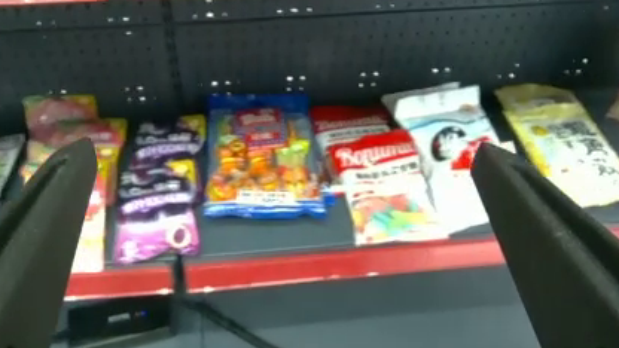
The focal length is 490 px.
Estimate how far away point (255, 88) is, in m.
0.780
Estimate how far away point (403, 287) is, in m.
1.020
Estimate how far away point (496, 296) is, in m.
1.012
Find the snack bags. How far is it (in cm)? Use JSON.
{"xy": [252, 158], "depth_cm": 68.9}
